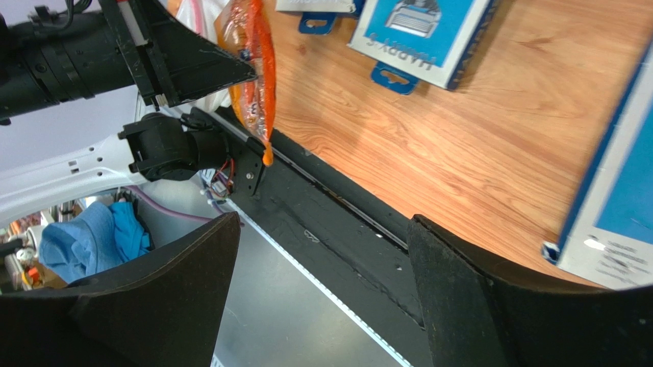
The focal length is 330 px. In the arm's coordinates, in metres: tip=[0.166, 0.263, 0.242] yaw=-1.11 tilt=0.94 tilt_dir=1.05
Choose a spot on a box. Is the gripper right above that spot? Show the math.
Box: at (420, 34)
Where the gripper would land: (462, 172)
Error right in the image ~ -0.033 m
Error up in the image ~ 0.129 m
Image right, in the arm's axes = (cos(yaw), sin(yaw)) = (cos(-1.11), sin(-1.11)) = (0.445, -0.896)
Image up, in the arm's axes = (-sin(yaw), cos(yaw)) = (0.896, 0.445)
Move = error right * image right + error up * image up = -0.033 * (0.445, -0.896) + 0.129 * (0.896, 0.445) = (0.101, 0.087) m
Goal = tip + move = (0.166, 0.263) + (0.101, 0.087) = (0.267, 0.350) m
Distance to move = sqrt(0.101**2 + 0.087**2) = 0.133 m
Lined up (within 0.02 m)? 0.133 >= 0.02, so no
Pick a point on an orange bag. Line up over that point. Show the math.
Orange bag: at (241, 23)
Where the gripper would land: (462, 172)
Error right in the image ~ -0.158 m
Error up in the image ~ 0.138 m
Image right, in the arm's axes = (cos(yaw), sin(yaw)) = (cos(-1.11), sin(-1.11)) = (0.445, -0.896)
Image up, in the arm's axes = (-sin(yaw), cos(yaw)) = (0.896, 0.445)
Move = error right * image right + error up * image up = -0.158 * (0.445, -0.896) + 0.138 * (0.896, 0.445) = (0.053, 0.203) m
Goal = tip + move = (0.166, 0.263) + (0.053, 0.203) = (0.219, 0.466) m
Distance to move = sqrt(0.053**2 + 0.203**2) = 0.210 m
Already lined up (within 0.02 m)? 0.210 >= 0.02, so no
